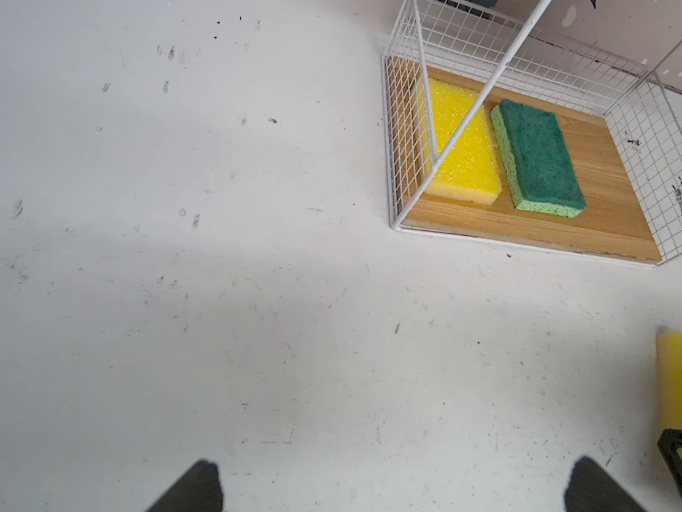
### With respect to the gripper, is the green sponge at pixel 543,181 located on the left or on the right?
right

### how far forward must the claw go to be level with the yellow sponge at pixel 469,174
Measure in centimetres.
28.1 centimetres

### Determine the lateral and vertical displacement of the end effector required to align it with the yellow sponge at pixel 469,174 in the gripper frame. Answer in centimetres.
7.2 centimetres right; 2.5 centimetres down

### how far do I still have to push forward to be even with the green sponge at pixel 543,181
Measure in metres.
0.305 metres

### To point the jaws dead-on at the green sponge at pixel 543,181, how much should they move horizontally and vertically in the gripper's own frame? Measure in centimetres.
14.6 centimetres right; 4.0 centimetres down

